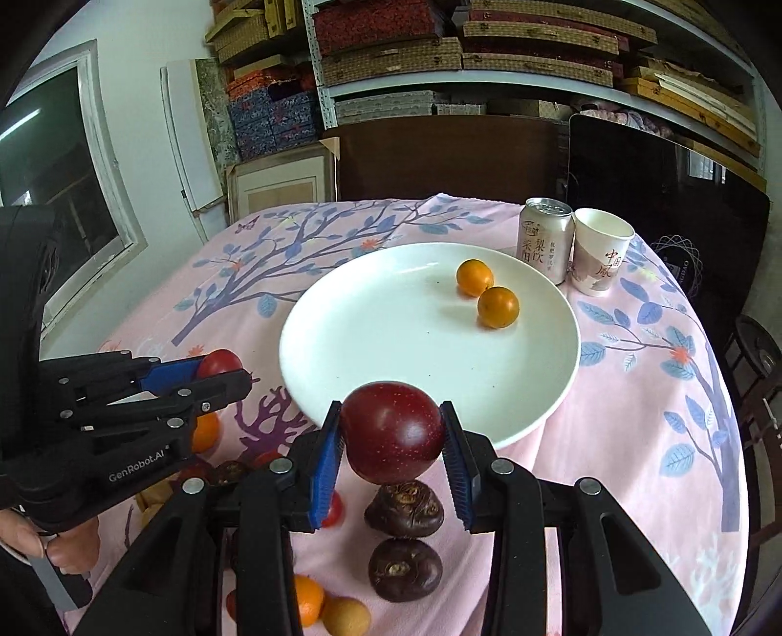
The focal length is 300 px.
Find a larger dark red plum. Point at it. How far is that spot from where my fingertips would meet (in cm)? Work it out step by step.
Where the fingertips would meet: pixel (395, 416), depth ≈ 12.9 cm
Larger dark red plum: pixel (392, 427), depth ≈ 9.4 cm
Ahead = object depth − fingertip depth = 9.4 − 12.9 = -3.5 cm
Right of the fingertips ≈ -0.1 cm
Down from the fingertips ≈ -0.6 cm
Distance = √(ahead² + right² + down²) = √((-3.5)² + (-0.1)² + (-0.6)²) = 3.6 cm
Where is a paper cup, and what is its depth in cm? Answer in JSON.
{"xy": [604, 237], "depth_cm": 22.9}
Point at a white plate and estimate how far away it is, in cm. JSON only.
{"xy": [389, 314], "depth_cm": 29.6}
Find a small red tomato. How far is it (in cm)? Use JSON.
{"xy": [221, 361], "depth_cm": 15.6}
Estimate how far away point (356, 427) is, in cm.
9.7
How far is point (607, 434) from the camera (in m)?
0.172
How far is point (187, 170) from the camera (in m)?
1.025
